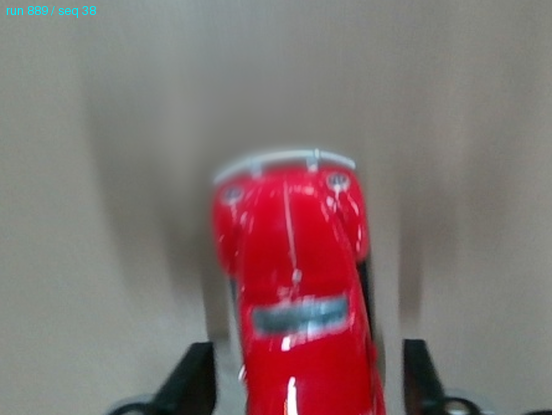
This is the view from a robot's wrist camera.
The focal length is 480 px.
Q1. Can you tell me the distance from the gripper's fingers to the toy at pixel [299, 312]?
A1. roughly 4.7 centimetres

